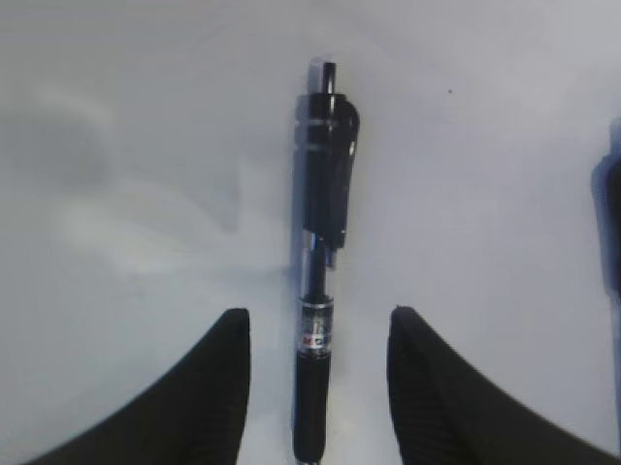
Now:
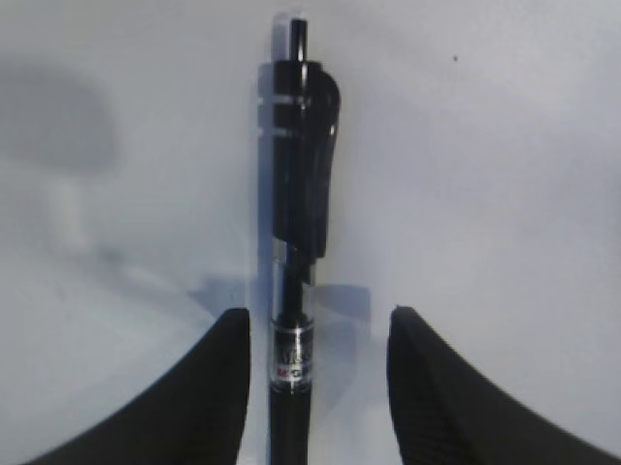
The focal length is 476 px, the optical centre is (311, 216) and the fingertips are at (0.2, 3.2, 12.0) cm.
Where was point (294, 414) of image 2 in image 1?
[316, 376]
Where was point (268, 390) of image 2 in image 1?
[295, 357]
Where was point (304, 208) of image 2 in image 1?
[329, 207]
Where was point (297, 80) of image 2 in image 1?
[326, 108]
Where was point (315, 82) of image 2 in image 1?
[340, 109]
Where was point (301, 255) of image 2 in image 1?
[325, 244]
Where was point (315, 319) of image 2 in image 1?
[335, 298]
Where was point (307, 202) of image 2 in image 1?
[331, 202]
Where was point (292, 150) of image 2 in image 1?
[321, 161]
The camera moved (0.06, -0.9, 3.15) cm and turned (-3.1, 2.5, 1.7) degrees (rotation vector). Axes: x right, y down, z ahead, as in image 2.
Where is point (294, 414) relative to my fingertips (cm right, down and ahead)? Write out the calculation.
In image 1: (316, 376)
Lens distortion: small
With the camera's turn undone = (316, 376) rotated by (3.1, -2.5, -1.7) degrees = (300, 348)
Shift in y = 348 - 414 = -66 px
Pixels from centre = 348 - 216 = 132 px
Depth = (focal length × move down - pixels from centre × move ahead) / shift = (476 × (-0.9) - 132 × 3.15) / (-66) = (-428.4 - 415.8) / (-66) = -844.2 / (-66) = 12.8 cm
Right of the camera = (x - centre x) × depth / focal length = (294 - 311) × 12.8 / 476 = -0.5 cm
Down from the camera = (y - centre y) × depth / focal length = (414 - 216) × 12.8 / 476 = 5.3 cm
From the fingertips = (right, down, depth) - fingertips = (-0.5, 5.3, 12.8) - (0.2, 3.2, 12.0) = (-0.7, 2.1, 0.8) cm
Between the fingers? no
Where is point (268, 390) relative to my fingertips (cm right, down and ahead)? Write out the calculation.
In image 1: (295, 357)
Lens distortion: small
With the camera's turn undone = (295, 357) rotated by (3.1, -2.5, -1.7) degrees = (278, 330)
Shift in y = 330 - 390 = -60 px
Pixels from centre = 330 - 216 = 114 px
Depth = (focal length × move down - pixels from centre × move ahead) / shift = (476 × (-0.9) - 114 × 3.15) / (-60) = (-428.4 - 359.1) / (-60) = -787.5 / (-60) = 13.1 cm
Right of the camera = (x - centre x) × depth / focal length = (268 - 311) × 13.1 / 476 = -1.2 cm
Down from the camera = (y - centre y) × depth / focal length = (390 - 216) × 13.1 / 476 = 4.8 cm
From the fingertips = (right, down, depth) - fingertips = (-1.2, 4.8, 13.1) - (0.2, 3.2, 12.0) = (-1.4, 1.6, 1.1) cm
Between the fingers? no
